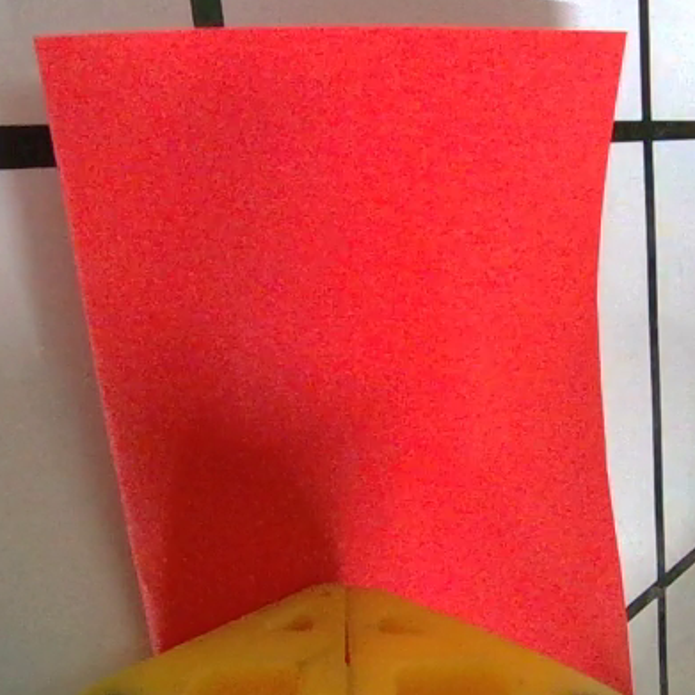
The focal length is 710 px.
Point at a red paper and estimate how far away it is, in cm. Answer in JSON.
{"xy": [336, 226], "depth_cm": 8.2}
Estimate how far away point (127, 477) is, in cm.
7.4
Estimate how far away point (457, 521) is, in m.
0.104
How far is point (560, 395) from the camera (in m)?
0.116
